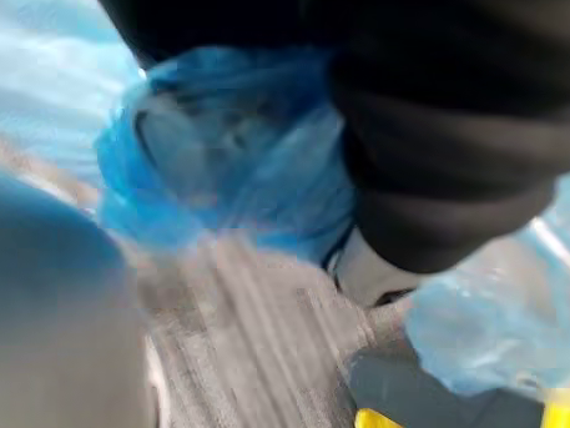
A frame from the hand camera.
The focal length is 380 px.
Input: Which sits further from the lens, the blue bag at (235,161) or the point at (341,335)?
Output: The point at (341,335) is more distant.
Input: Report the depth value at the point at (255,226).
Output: Its depth is about 4.1in.
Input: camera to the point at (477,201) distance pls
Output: 2.4in from the camera.
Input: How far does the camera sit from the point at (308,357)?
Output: Somewhere near 25.1in.
